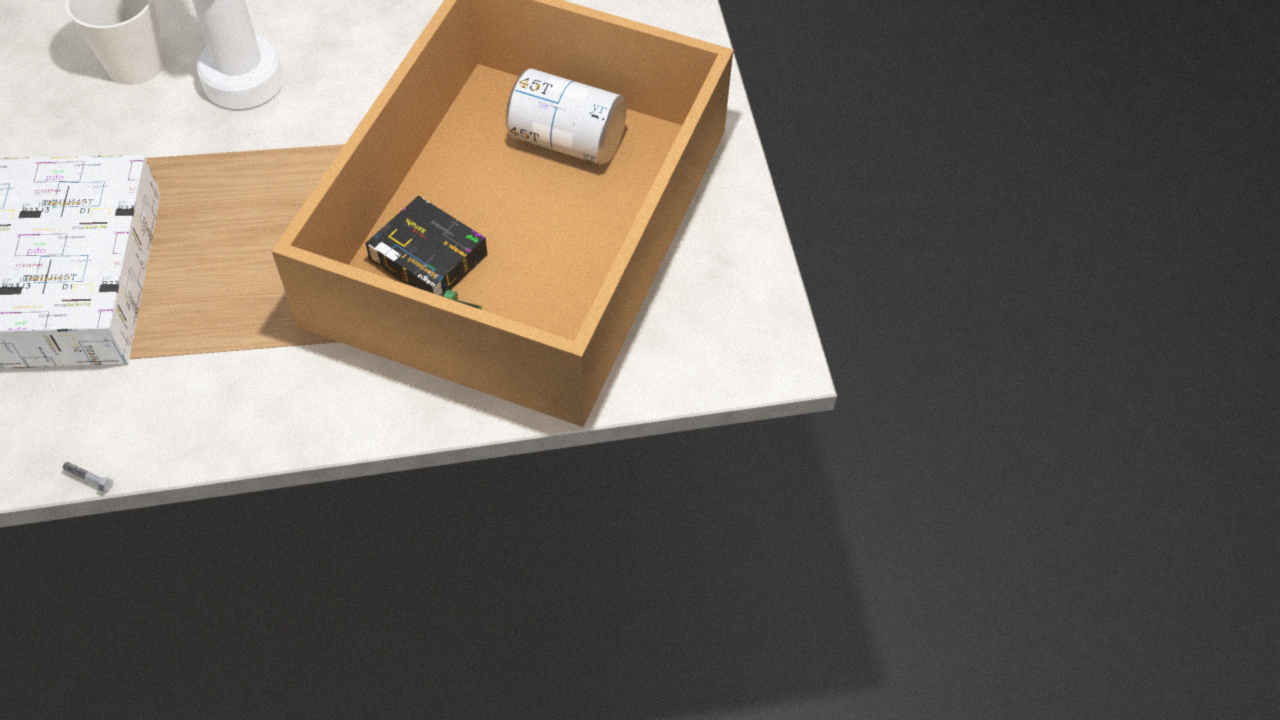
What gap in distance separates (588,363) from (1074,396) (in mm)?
1067

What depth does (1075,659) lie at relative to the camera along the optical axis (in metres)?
1.757

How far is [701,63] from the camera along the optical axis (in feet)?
4.460

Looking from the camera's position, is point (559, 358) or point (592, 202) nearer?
point (559, 358)

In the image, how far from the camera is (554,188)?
1.391m

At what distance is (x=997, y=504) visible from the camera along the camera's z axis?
188.0 centimetres

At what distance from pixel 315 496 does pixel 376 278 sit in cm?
76.6

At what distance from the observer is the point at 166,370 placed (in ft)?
4.141

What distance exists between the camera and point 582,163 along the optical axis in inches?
55.54

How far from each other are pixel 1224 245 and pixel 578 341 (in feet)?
4.663

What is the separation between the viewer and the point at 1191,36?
2.410m

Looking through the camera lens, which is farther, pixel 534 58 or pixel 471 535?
pixel 471 535

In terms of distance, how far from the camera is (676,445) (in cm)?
192.0

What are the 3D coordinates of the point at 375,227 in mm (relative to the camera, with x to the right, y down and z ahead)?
(-269, -135, 1357)

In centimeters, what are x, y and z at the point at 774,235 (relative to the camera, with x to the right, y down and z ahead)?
(13.8, -12.8, 136.9)

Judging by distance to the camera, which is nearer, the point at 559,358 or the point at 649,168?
the point at 559,358

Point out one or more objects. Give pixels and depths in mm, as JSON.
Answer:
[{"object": "can", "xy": [566, 116], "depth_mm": 1359}, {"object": "bolt", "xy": [89, 476], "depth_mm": 1188}]

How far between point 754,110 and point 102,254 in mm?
1287
